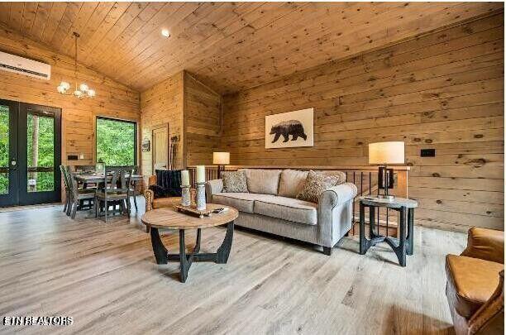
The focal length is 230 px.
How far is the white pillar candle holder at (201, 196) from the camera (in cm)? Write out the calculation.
Edge pixels: (200, 183), (201, 210)
True size ≈ 26.2 cm
Apparent size = √((201 - 200)² + (210 - 183)²) = 27 px
Distance from the camera = focal length × true size / apparent size = 230 × 26.2 / 27 = 223.2 cm
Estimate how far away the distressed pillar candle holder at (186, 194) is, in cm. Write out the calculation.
Edge pixels: (186, 185), (186, 206)
True size ≈ 21.4 cm
Apparent size = 206 - 185 = 21 px
Distance from the camera = focal length × true size / apparent size = 230 × 21.4 / 21 = 234.4 cm
